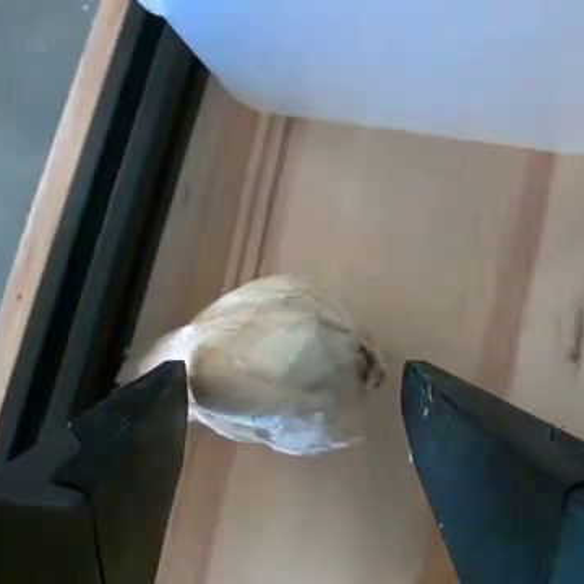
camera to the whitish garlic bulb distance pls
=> About 10.7 cm
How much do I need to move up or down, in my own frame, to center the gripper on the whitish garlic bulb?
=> 0.6 cm up
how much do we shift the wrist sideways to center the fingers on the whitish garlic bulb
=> 0.6 cm to the left
